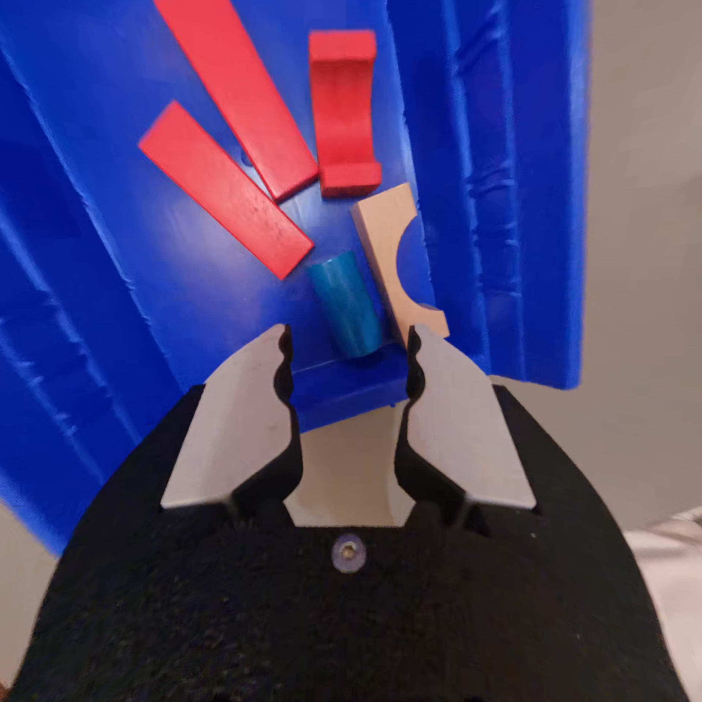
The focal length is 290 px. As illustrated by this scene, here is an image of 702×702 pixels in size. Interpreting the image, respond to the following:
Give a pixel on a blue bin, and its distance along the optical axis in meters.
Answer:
(114, 265), 0.168 meters

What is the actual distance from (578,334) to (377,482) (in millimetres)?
197

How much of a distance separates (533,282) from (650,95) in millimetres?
191

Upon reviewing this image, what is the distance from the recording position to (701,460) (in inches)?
12.50

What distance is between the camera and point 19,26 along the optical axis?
134 mm

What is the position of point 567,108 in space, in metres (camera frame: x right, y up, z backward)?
(0.066, 0.074, -0.090)

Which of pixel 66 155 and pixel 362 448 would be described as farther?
pixel 362 448

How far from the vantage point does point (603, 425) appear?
0.278 meters

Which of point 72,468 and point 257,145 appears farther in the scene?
point 257,145

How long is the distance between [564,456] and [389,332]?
0.149 meters

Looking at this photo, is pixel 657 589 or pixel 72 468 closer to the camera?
pixel 72 468

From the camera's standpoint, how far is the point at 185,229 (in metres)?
0.170

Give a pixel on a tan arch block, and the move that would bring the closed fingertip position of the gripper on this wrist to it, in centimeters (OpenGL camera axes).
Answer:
(383,251), offset (1.8, 4.5, -2.0)

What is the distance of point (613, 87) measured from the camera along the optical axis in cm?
18.5

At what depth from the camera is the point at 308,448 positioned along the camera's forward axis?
0.766 ft

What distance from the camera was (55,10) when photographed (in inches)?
5.29

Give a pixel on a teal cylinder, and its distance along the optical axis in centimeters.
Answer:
[343, 304], 16.8 centimeters

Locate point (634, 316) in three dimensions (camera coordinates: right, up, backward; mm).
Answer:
(234, 29, -243)

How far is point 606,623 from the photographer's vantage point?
0.146ft

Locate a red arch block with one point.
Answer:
(343,114)

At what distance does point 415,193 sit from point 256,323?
0.130 m
